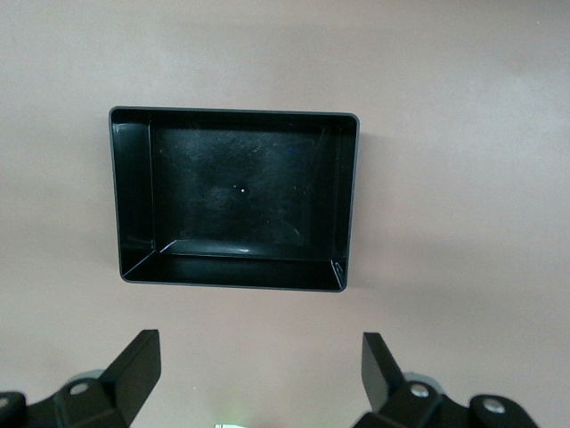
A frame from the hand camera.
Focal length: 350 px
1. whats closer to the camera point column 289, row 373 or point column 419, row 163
point column 419, row 163
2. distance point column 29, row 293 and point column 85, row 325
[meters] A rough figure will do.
0.11 metres
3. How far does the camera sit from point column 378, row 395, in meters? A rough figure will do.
0.12 metres
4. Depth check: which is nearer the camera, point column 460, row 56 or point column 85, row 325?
point column 460, row 56
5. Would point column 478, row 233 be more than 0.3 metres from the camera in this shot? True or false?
true
